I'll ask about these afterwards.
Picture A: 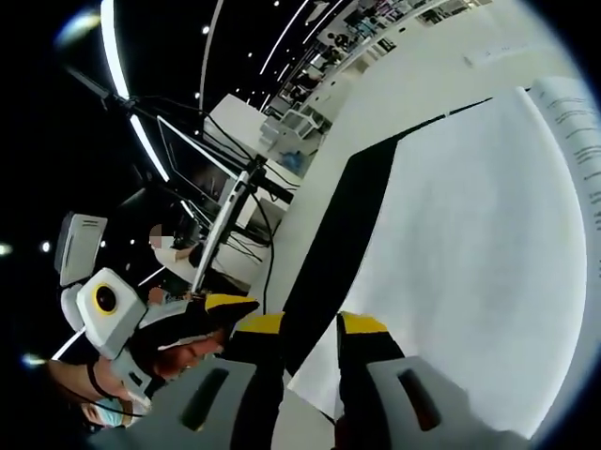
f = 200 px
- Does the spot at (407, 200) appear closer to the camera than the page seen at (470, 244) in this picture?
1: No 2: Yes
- 1
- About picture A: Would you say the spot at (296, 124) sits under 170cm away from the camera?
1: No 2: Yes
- 1
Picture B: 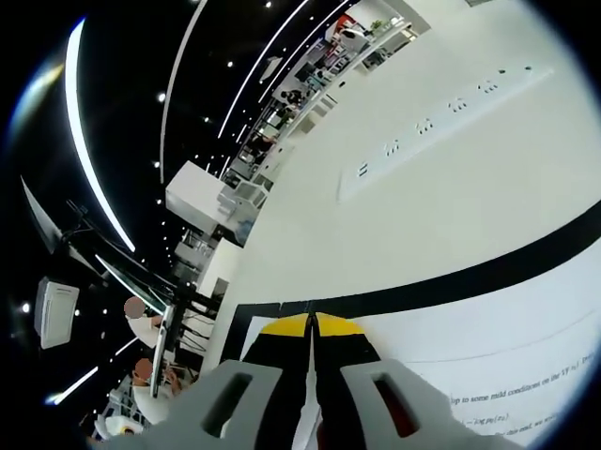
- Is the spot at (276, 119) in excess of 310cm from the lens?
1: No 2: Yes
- 2
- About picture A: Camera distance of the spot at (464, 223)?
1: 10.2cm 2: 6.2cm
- 1
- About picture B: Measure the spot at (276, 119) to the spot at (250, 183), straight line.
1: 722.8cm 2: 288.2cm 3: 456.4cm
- 2
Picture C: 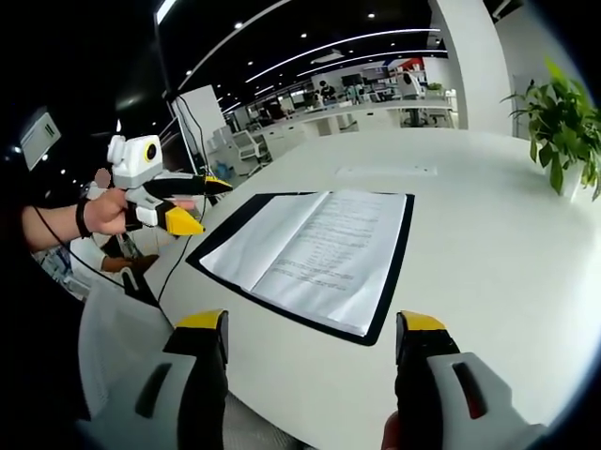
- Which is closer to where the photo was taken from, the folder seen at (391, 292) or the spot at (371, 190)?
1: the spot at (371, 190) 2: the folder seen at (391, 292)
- 2
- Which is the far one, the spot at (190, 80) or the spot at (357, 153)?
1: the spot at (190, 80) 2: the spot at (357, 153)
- 1
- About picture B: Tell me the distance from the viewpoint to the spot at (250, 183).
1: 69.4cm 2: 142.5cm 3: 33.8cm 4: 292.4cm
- 4
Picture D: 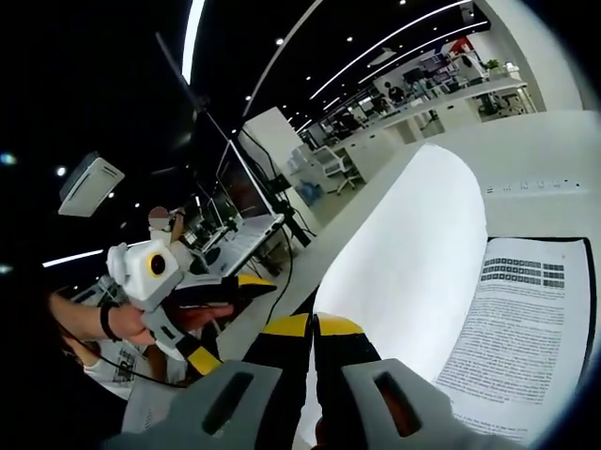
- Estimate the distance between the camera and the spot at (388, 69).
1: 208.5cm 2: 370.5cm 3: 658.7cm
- 2
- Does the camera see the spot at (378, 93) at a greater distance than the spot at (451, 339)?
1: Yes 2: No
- 1
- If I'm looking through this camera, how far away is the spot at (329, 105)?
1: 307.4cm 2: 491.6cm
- 2
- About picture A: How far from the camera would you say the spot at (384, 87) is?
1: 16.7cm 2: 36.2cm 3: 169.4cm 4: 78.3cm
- 2
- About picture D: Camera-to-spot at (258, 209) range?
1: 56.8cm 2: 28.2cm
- 1
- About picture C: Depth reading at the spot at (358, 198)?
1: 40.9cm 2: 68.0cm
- 1
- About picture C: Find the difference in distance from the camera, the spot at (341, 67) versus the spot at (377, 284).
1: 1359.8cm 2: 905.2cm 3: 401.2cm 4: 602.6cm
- 3
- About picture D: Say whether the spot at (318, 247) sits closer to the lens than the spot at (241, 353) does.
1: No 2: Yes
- 1
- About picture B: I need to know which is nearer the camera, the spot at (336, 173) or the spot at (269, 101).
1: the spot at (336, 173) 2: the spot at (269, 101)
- 1
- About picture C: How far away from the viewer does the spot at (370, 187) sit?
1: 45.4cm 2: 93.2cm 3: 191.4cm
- 1
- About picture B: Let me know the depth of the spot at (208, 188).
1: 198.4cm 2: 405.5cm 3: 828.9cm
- 2
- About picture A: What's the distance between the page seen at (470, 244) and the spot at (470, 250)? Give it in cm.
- 0.5cm
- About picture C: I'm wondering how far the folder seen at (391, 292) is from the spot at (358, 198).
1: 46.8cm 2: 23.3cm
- 2
